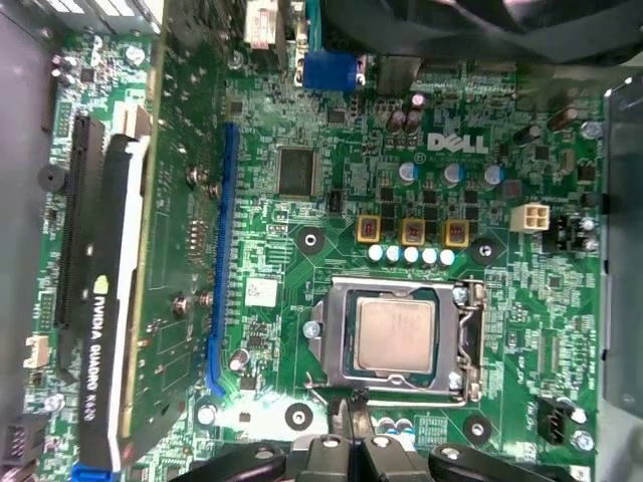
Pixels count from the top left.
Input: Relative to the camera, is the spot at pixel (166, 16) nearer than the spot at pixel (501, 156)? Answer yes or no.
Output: yes
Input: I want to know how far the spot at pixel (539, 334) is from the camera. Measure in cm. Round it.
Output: 17
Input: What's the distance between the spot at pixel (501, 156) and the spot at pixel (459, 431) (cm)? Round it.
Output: 12
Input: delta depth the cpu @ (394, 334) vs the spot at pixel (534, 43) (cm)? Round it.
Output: 4
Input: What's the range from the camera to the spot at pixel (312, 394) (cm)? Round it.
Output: 17
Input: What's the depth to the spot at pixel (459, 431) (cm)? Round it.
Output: 17
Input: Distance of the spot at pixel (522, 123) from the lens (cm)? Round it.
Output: 17
